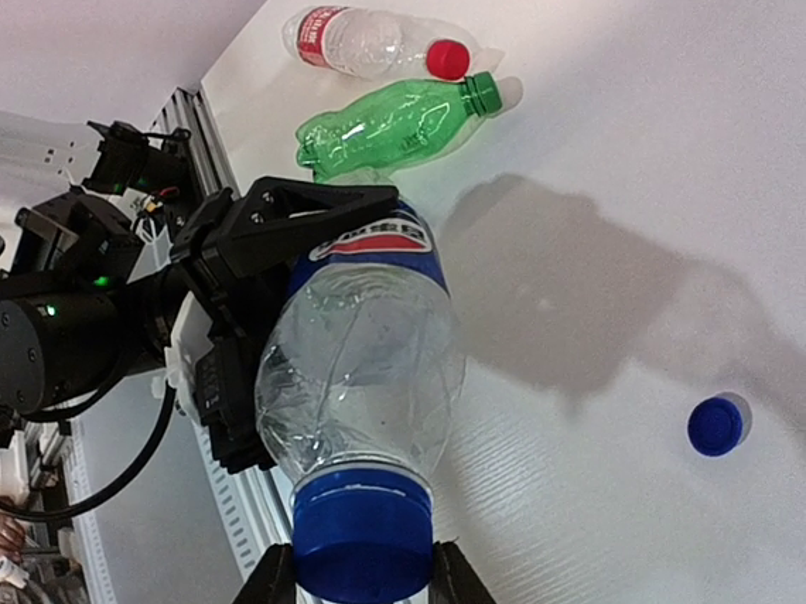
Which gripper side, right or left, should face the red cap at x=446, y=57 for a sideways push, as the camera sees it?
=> Right
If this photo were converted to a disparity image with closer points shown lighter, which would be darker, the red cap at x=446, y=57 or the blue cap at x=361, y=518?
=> The red cap
